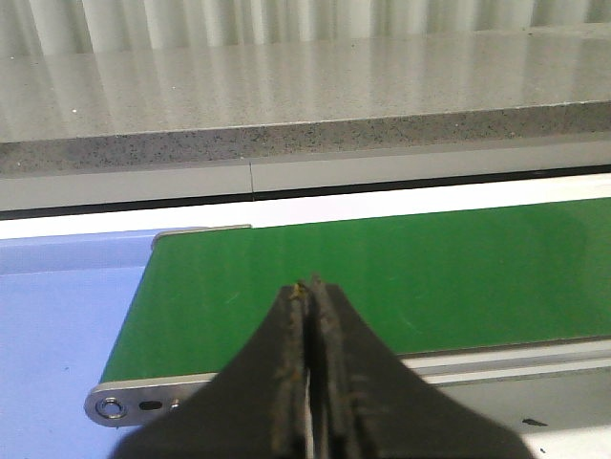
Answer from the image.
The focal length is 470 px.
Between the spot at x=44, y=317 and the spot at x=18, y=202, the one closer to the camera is the spot at x=44, y=317.
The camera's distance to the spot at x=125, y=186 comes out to 554 mm.
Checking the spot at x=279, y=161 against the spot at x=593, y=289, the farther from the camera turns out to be the spot at x=279, y=161.
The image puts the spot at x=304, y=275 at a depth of 317 mm.
